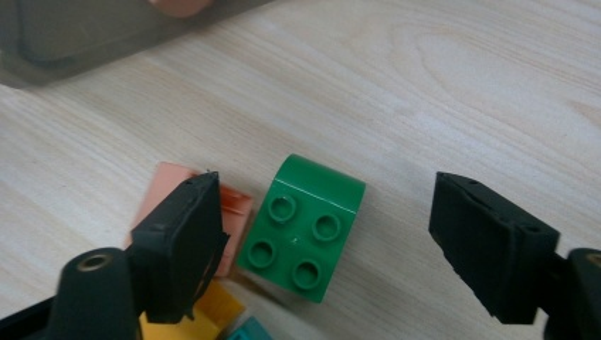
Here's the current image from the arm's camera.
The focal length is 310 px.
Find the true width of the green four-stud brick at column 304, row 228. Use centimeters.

Around 3.1 centimeters.

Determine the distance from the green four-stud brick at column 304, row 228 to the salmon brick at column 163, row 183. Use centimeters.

Around 4.8 centimeters.

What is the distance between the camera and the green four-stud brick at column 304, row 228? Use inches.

Around 4.2 inches.

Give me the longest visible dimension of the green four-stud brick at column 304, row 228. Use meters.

Around 0.045 meters.

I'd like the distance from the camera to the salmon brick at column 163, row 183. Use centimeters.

Around 9.9 centimeters.

